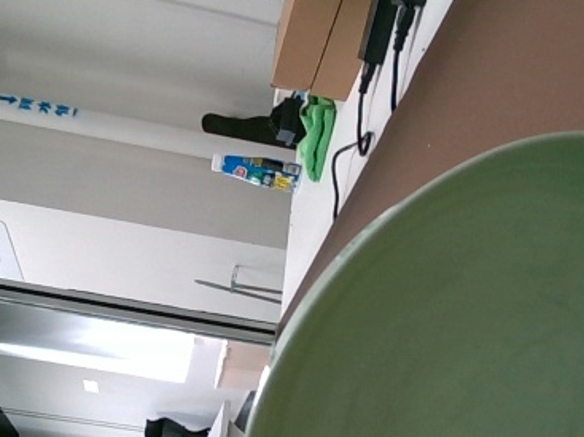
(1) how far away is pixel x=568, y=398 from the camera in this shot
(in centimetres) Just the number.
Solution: 18.7
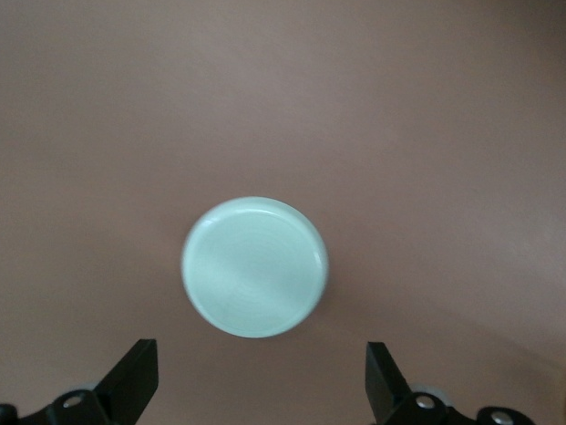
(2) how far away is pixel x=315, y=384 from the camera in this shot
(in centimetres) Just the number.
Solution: 47.3
